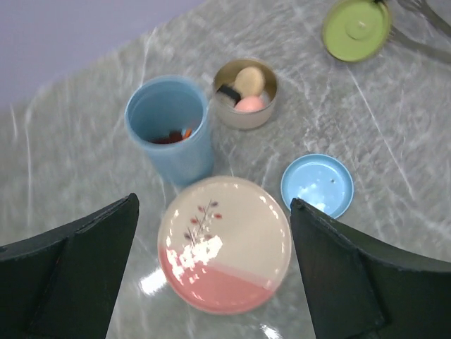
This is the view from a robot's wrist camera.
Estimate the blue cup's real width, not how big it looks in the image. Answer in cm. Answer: Probably around 9.5 cm.
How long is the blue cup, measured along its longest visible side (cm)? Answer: Roughly 17.9 cm.
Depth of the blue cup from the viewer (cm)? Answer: Somewhere near 47.0 cm.
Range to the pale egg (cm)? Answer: 49.3 cm.
